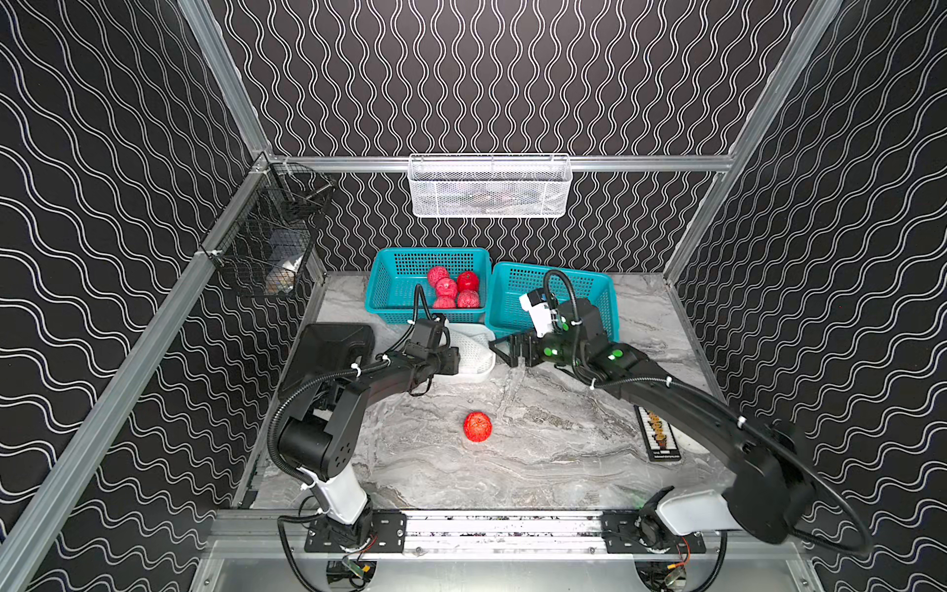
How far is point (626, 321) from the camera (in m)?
1.115
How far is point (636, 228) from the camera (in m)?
1.136
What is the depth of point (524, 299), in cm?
72.2
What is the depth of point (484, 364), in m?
0.984
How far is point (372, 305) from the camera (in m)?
1.041
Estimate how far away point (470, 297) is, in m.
1.071
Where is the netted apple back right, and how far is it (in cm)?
(436, 274), 113.7 cm
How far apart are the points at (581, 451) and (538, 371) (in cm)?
22.6
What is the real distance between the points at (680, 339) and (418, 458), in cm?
80.2
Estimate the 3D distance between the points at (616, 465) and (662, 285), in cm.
63.4
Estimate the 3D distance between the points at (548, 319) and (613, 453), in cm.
39.8
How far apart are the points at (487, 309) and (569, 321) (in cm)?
40.8
